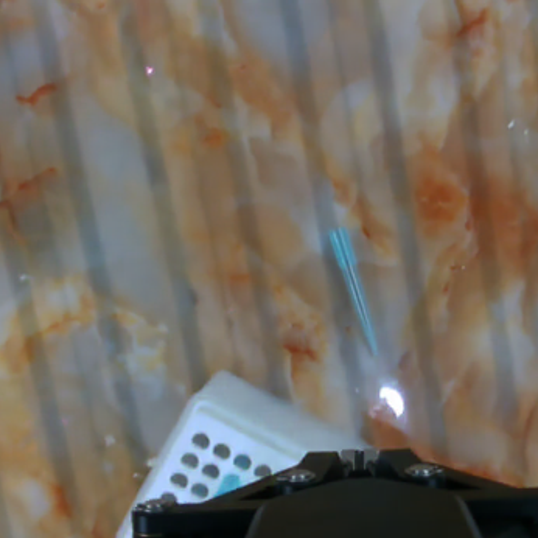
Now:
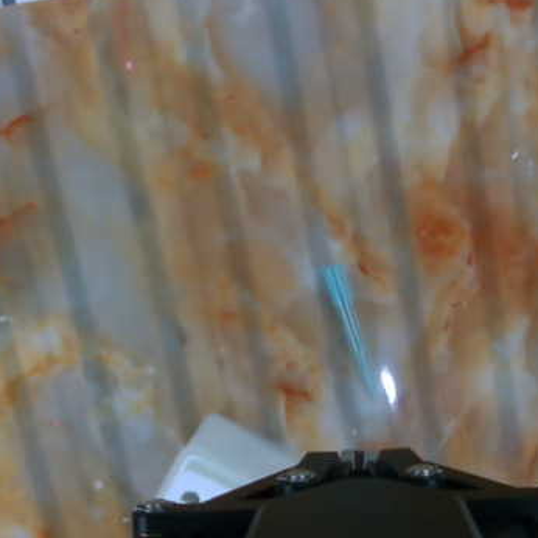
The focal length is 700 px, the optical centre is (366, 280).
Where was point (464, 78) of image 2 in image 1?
[462, 51]
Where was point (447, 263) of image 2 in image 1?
[446, 227]
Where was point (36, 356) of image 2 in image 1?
[53, 314]
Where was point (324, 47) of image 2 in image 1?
[331, 21]
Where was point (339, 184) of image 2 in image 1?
[344, 151]
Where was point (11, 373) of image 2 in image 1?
[29, 331]
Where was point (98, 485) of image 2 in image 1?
[110, 440]
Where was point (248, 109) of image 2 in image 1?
[258, 79]
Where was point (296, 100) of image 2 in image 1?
[304, 71]
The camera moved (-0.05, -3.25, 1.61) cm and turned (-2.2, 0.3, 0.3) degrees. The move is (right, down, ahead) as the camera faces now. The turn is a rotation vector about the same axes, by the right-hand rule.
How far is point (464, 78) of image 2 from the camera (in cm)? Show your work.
Same point in image 1: (462, 51)
Lens distortion: small
With the camera's turn undone = (462, 51) rotated by (2.2, -0.3, -0.3) degrees = (458, 21)
Disparity in y = 21 - 78 = -57 px
Pixels from centre = 21 - 280 = -259 px
Depth = (focal length * move down - pixels from centre * move ahead) / disparity = (700 * (-3.25) - (-259) * 1.61) / (-57) = (-2275 - (-416.99)) / (-57) = -1858.01 / (-57) = 32.6 cm
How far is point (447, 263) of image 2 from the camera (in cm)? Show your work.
Same point in image 1: (446, 227)
Lens distortion: small
With the camera's turn undone = (446, 227) rotated by (2.2, -0.3, -0.3) degrees = (442, 200)
Disparity in y = 200 - 263 = -63 px
Pixels from centre = 200 - 280 = -80 px
Depth = (focal length * move down - pixels from centre * move ahead) / disparity = (700 * (-3.25) - (-80) * 1.61) / (-63) = (-2275 - (-128.8)) / (-63) = -2146.2 / (-63) = 34.1 cm
